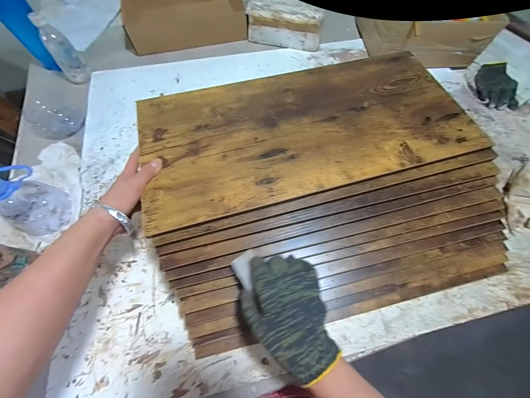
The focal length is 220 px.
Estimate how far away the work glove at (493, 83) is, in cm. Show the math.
Edges: (497, 62), (497, 109)
Actual size ≈ 13.8 cm
Apparent size = 109 − 62 = 47 px
Depth = focal length × actual size / apparent size = 220 × 13.8 / 47 = 64.6 cm
